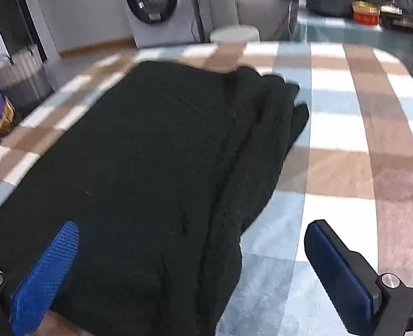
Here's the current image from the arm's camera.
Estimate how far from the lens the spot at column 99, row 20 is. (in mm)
2484 mm

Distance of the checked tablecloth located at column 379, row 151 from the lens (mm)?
258 mm

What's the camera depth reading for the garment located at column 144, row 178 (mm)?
247 mm

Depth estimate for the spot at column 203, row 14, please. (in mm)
1984 mm

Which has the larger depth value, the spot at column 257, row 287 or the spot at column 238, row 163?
the spot at column 238, row 163

